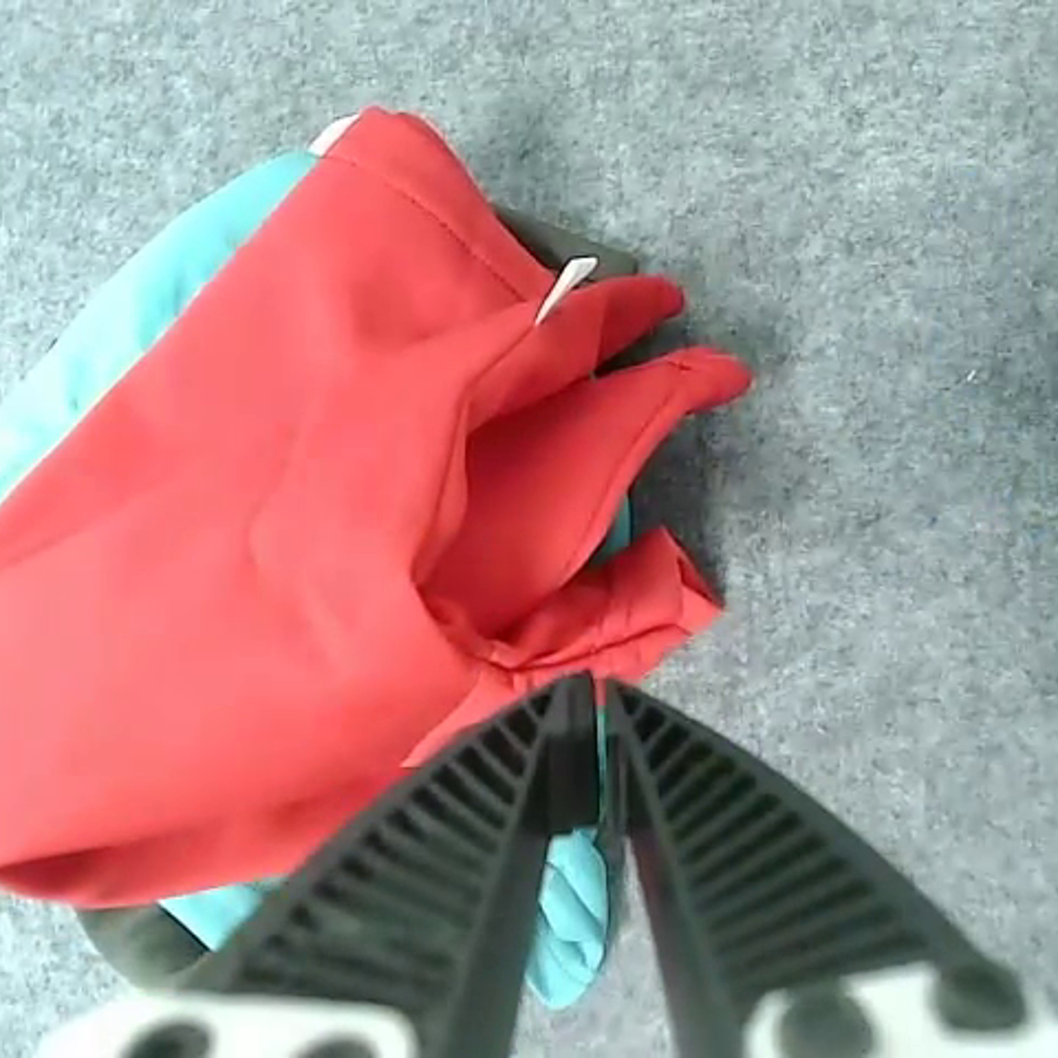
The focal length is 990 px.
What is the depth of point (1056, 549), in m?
0.268
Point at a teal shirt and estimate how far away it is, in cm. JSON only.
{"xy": [89, 375], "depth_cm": 27.8}
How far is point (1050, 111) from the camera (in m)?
0.277
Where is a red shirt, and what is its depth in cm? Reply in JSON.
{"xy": [243, 554], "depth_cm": 17.5}
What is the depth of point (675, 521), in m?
0.297
